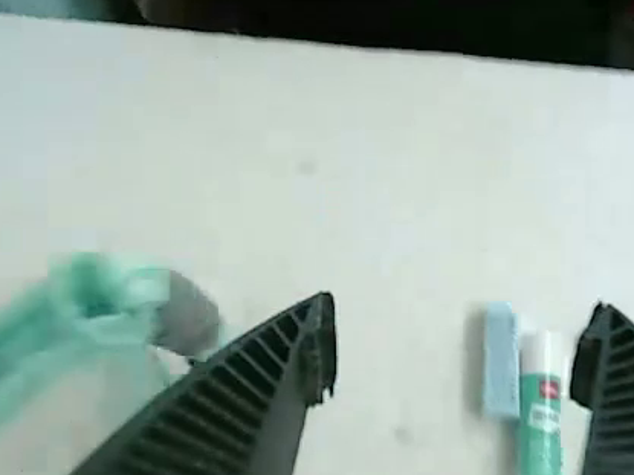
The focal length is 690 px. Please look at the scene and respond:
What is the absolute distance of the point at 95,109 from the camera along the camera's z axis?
42.3cm

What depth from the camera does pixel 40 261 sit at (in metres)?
0.37

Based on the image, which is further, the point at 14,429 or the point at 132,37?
the point at 132,37

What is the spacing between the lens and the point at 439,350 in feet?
1.09

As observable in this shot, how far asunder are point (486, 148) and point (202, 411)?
32.0cm

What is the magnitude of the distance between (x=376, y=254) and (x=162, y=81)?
178 millimetres

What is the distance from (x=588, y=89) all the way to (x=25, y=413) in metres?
0.35

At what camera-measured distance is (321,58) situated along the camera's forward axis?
0.43m

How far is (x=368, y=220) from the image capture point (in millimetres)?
372

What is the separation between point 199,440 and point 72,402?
0.854 feet

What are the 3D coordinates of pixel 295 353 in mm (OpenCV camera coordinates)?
(-4, 20, 120)

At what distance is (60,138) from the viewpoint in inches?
16.28

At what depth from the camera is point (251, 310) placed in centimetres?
35.0

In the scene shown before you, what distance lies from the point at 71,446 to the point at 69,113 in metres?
0.20

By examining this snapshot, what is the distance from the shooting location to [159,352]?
0.34 metres

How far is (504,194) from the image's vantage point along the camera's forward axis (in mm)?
373

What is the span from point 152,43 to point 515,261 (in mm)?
267

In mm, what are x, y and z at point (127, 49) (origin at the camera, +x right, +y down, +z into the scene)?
(-120, -120, 446)

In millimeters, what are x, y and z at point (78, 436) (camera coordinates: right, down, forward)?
(-106, 88, 324)
